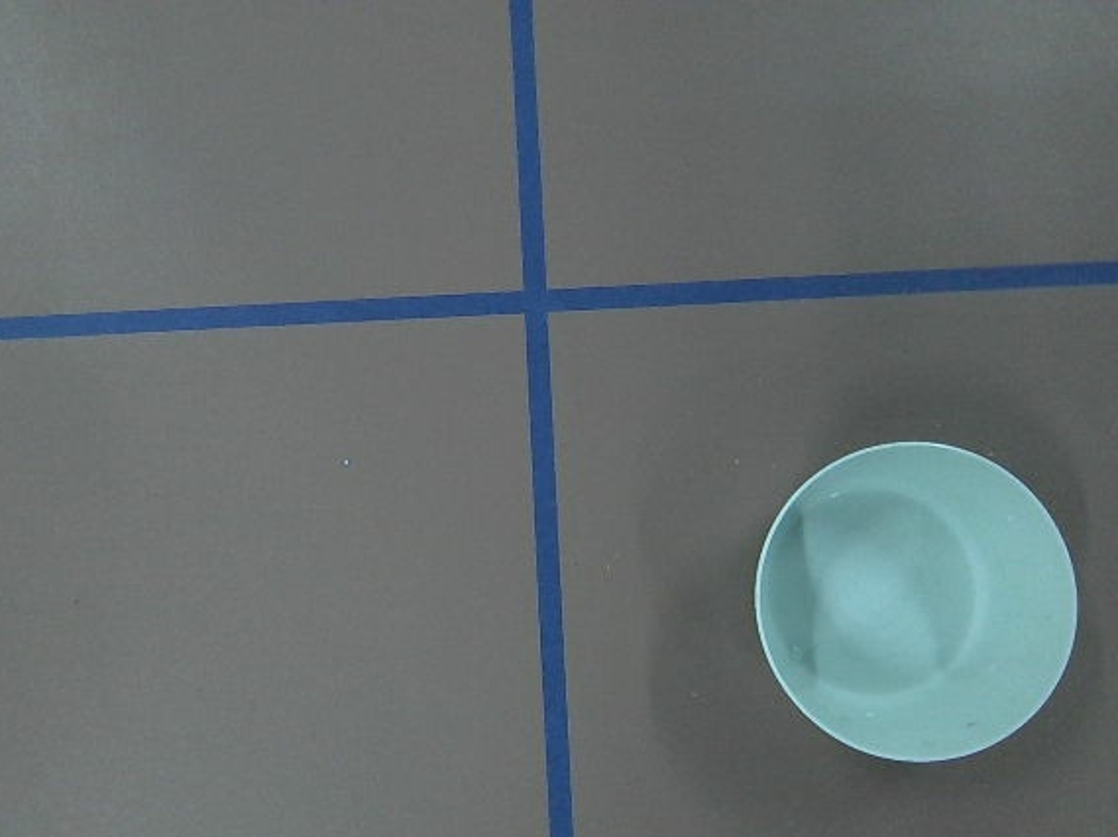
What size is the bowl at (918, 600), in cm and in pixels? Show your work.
Real size ≈ 12.0 cm
Edge pixels: (755, 602), (1075, 602)
Size in the image = 1075 - 755 = 320 px
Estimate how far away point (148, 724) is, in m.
0.392
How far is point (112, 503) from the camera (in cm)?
39.6
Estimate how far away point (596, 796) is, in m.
0.385
